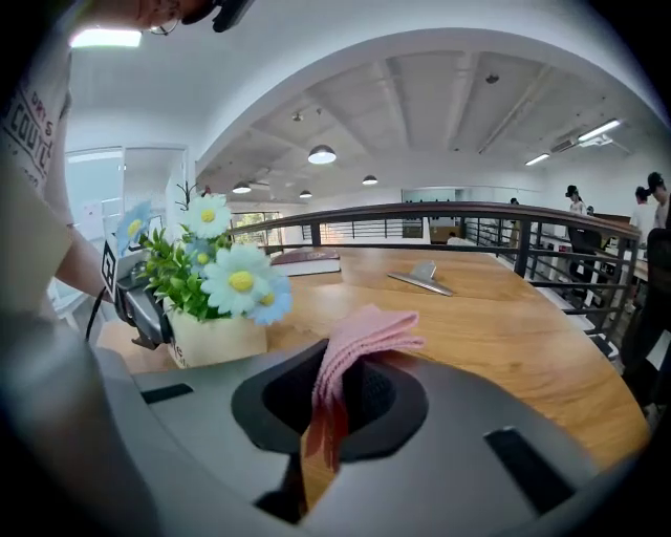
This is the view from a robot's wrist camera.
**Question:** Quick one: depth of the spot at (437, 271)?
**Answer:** 423 mm.

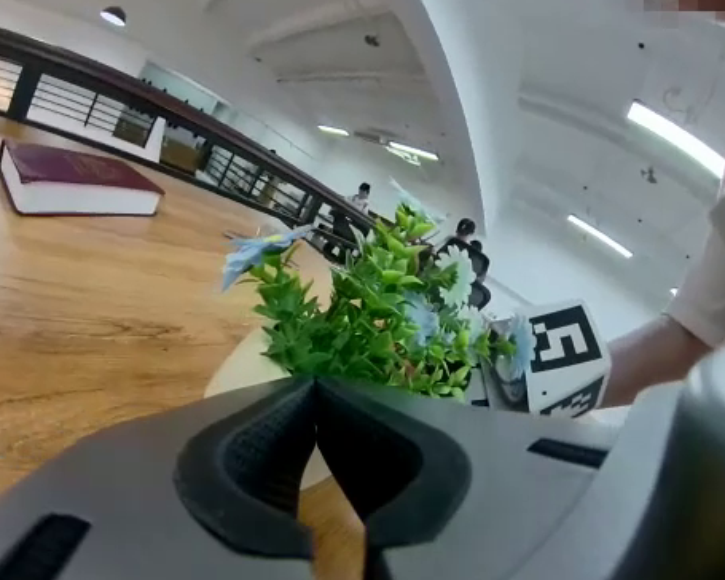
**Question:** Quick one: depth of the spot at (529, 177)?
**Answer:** 3473 mm.

